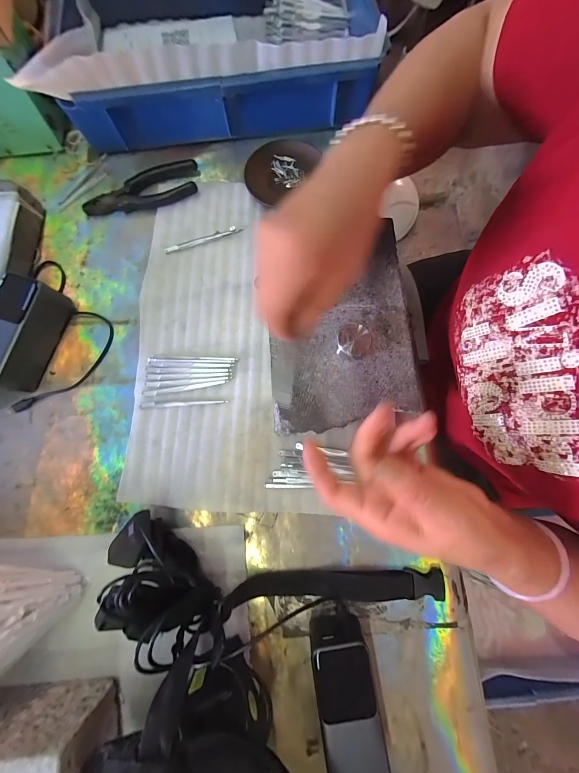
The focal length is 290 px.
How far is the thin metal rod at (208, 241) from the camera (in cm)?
38.9
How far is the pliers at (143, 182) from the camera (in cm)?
39.9
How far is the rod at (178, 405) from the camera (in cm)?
35.0
